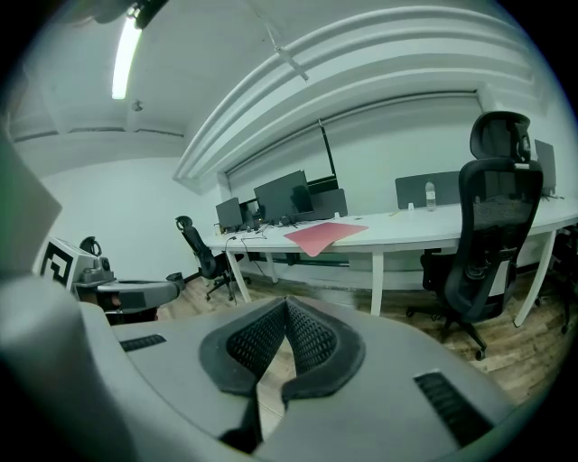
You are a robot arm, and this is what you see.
Tell me the distance from the camera to the point at (284, 282).
roughly 5.6 ft
Is the point at (179, 124) nearer to the camera than the point at (264, 197), or the other way round?
the point at (264, 197)
Quick one: depth of the point at (203, 287)?
roughly 6.5 ft
